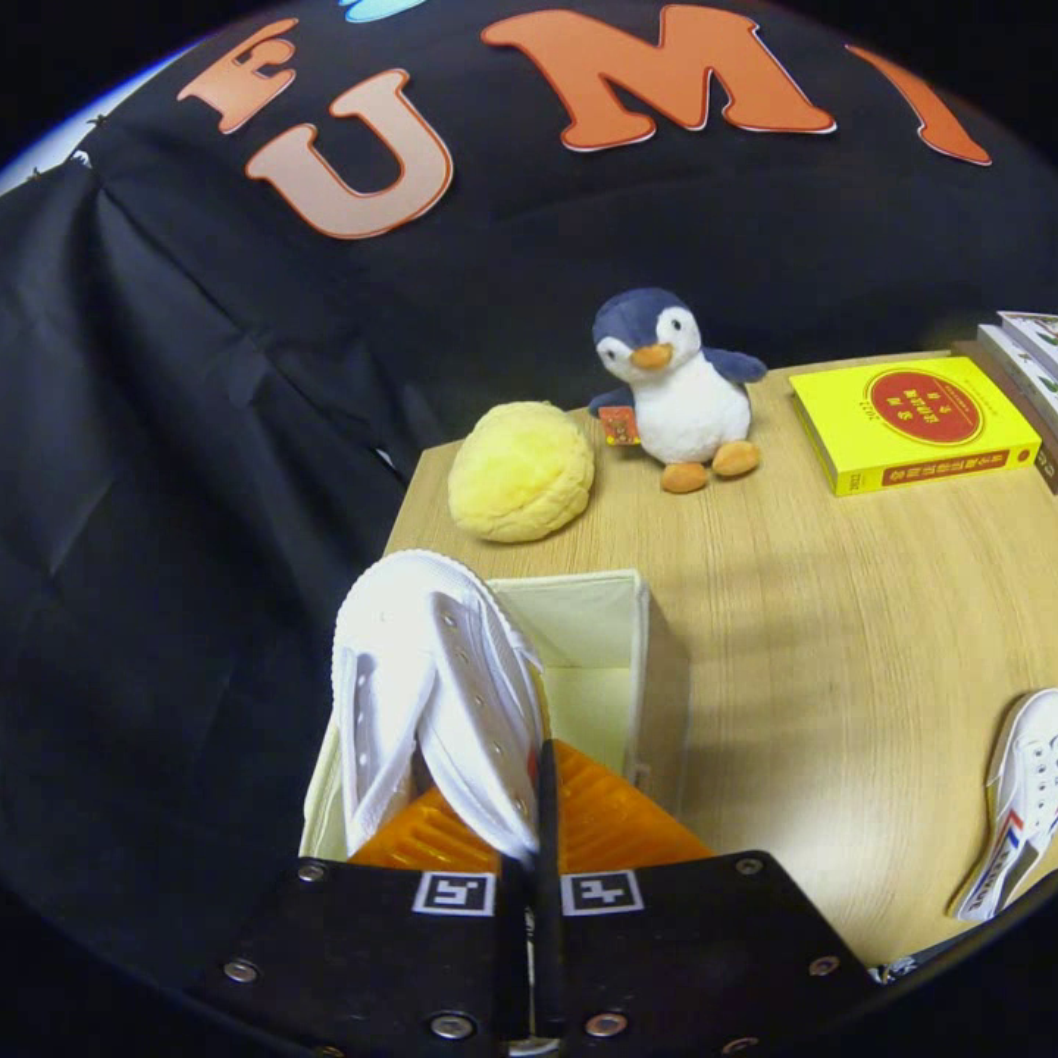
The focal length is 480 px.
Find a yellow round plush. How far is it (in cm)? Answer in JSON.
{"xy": [522, 469], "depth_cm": 45.1}
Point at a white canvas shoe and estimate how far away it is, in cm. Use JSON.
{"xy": [429, 691], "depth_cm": 11.7}
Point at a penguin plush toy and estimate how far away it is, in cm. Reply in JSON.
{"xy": [675, 384], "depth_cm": 41.0}
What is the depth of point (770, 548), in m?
0.39
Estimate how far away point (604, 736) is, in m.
0.35
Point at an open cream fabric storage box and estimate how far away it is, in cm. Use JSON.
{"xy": [601, 647], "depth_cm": 33.8}
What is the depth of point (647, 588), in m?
0.24
